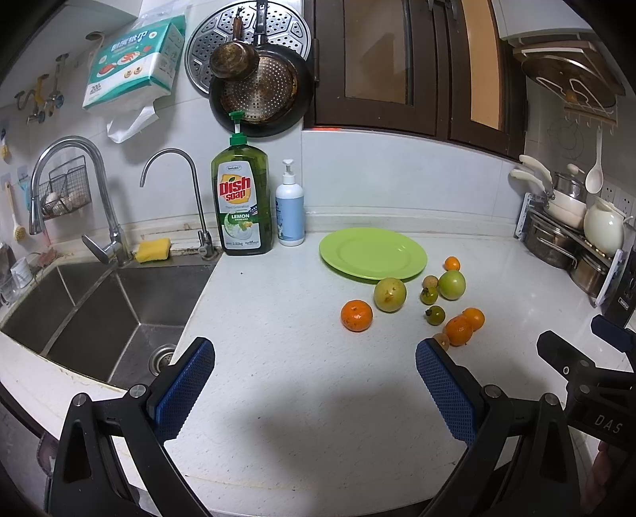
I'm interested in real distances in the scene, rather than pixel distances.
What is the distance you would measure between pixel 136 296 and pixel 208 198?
33.8 cm

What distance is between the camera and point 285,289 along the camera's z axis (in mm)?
401

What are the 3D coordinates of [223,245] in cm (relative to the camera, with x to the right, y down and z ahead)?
(-19.4, -5.2, 48.9)

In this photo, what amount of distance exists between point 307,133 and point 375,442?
0.562 meters

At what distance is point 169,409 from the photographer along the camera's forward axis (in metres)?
0.062

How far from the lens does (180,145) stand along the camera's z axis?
1.533 feet

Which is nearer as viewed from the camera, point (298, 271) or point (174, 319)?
point (298, 271)

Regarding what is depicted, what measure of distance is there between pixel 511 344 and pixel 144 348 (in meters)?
0.801

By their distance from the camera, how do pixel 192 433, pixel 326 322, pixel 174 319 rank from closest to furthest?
pixel 192 433, pixel 326 322, pixel 174 319

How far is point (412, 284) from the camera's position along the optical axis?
411mm

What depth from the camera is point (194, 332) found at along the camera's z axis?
30.9 cm

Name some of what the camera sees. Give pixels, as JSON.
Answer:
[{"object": "sink", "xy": [99, 310]}]

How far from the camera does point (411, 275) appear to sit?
40.1cm

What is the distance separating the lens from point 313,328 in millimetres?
324

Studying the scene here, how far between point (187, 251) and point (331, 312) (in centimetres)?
40.2

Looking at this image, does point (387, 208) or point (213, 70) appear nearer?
point (213, 70)

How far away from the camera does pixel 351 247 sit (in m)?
0.514

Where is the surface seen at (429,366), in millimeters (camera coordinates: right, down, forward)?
(51, 43, 94)
